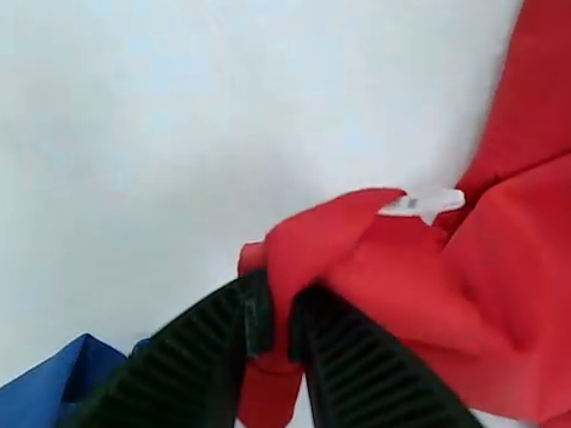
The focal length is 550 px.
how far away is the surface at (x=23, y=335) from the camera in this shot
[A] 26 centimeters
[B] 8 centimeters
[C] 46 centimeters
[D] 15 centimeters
A
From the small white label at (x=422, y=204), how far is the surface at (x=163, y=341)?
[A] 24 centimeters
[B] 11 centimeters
B
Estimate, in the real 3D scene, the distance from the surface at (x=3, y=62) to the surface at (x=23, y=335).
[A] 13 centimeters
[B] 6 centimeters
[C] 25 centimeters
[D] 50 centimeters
A
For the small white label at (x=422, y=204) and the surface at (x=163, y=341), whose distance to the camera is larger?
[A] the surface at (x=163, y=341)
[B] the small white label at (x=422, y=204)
B
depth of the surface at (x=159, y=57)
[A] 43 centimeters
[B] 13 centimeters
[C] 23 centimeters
C
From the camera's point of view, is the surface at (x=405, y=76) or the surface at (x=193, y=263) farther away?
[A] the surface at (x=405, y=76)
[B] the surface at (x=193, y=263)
B
